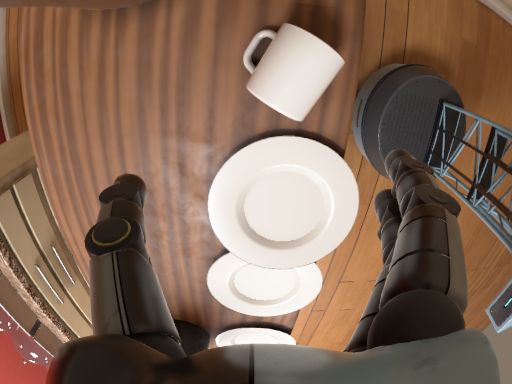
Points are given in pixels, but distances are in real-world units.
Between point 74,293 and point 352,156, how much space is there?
1758 mm

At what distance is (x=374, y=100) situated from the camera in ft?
2.970

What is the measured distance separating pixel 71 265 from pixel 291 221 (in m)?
1.283

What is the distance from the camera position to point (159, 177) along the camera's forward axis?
15.94 inches

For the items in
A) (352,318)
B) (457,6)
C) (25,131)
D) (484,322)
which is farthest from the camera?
(484,322)

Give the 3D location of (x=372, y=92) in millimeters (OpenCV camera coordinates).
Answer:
(510, -435, 916)

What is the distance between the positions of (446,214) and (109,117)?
1.466 ft

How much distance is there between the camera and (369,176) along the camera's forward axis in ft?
4.415

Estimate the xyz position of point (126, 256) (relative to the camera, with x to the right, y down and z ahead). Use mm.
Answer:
(-51, 25, 84)

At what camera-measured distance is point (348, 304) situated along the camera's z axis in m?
2.001

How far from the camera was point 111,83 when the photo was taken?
32.0cm

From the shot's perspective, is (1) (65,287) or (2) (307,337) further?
(2) (307,337)

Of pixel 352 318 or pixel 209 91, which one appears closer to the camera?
pixel 209 91

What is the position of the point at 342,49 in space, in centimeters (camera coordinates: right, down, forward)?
(12.3, -20.3, 29.0)

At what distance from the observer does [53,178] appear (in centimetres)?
41.4

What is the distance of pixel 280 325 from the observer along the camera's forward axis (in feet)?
2.081

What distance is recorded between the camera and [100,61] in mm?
300

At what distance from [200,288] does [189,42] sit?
1.720 feet

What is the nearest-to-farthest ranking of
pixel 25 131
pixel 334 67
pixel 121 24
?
pixel 334 67, pixel 121 24, pixel 25 131

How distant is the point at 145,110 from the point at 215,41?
0.154 m

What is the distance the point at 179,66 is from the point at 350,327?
280.5 centimetres

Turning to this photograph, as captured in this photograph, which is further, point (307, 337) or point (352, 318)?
point (307, 337)

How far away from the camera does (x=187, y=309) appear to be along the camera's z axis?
61.2 cm
